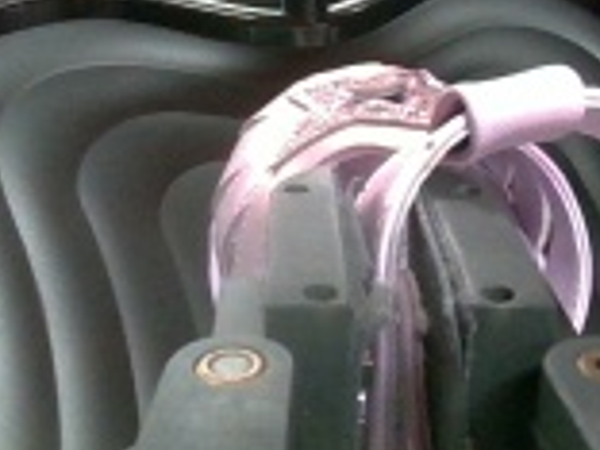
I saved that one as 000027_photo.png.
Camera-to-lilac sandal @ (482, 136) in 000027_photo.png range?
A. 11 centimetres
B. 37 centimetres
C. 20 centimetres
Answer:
A. 11 centimetres
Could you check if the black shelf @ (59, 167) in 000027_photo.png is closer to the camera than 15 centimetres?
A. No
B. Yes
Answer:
A. No
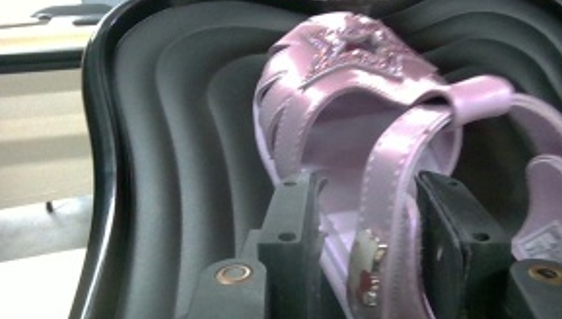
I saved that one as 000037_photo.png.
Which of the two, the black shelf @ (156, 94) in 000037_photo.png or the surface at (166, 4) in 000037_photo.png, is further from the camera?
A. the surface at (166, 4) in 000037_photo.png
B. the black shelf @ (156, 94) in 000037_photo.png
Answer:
A. the surface at (166, 4) in 000037_photo.png
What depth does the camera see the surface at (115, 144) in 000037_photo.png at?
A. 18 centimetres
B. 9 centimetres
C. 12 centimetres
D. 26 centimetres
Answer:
A. 18 centimetres
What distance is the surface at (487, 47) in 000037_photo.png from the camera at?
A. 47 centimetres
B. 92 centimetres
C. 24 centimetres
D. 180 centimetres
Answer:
C. 24 centimetres
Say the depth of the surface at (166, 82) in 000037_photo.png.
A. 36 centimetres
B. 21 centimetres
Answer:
B. 21 centimetres
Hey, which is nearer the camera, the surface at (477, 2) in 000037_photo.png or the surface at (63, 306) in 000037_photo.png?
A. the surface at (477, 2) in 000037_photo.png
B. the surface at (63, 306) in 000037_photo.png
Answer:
A. the surface at (477, 2) in 000037_photo.png
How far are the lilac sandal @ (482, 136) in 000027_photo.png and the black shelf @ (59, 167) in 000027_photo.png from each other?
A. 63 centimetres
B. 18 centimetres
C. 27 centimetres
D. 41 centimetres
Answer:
B. 18 centimetres
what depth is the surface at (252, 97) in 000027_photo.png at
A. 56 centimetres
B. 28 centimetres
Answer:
B. 28 centimetres
